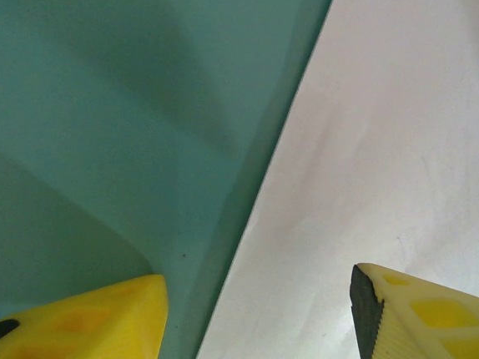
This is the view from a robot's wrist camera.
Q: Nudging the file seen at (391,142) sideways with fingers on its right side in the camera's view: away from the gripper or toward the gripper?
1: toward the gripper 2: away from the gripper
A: 1
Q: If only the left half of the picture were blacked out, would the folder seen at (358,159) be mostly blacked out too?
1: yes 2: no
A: 2
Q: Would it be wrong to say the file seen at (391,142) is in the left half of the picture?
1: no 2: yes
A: 2
